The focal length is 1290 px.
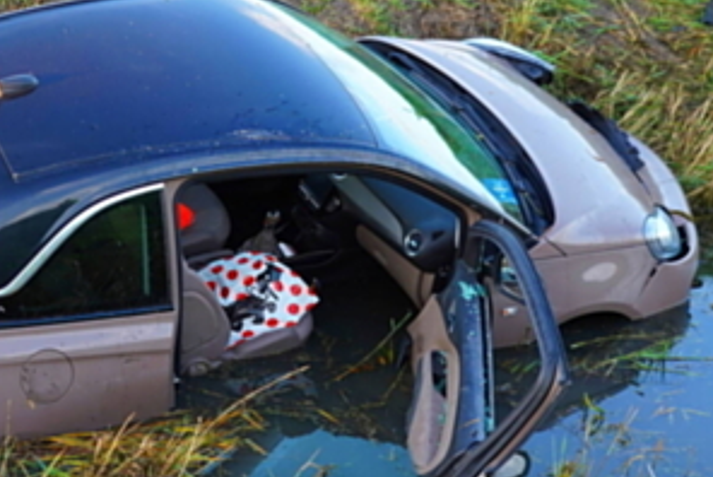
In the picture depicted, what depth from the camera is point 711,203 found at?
740 centimetres

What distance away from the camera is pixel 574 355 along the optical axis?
5.88m

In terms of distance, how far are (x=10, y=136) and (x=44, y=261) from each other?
48cm

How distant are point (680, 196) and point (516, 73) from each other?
1.05 metres

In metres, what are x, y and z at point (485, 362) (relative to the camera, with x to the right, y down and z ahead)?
(0.46, 0.45, 4.82)

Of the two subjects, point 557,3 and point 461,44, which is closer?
point 461,44

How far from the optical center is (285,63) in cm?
525

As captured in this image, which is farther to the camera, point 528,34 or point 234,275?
point 528,34

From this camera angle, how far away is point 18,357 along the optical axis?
14.8 feet

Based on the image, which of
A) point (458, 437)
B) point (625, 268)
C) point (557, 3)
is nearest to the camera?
point (458, 437)

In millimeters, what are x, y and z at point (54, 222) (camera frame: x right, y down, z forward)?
(-1051, -54, 4409)

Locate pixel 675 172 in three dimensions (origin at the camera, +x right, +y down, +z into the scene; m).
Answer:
(1.77, -0.37, 7.47)

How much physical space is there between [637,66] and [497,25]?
885 millimetres

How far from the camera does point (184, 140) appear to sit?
4657 millimetres

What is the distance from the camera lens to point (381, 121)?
517cm

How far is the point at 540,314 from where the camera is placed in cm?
450

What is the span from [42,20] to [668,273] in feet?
9.69

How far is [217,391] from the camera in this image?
211 inches

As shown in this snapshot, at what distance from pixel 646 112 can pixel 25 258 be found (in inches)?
176

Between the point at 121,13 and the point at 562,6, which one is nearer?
the point at 121,13

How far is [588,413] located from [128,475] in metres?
2.01

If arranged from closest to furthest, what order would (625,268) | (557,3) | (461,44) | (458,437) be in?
(458,437), (625,268), (461,44), (557,3)

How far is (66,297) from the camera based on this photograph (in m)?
4.55
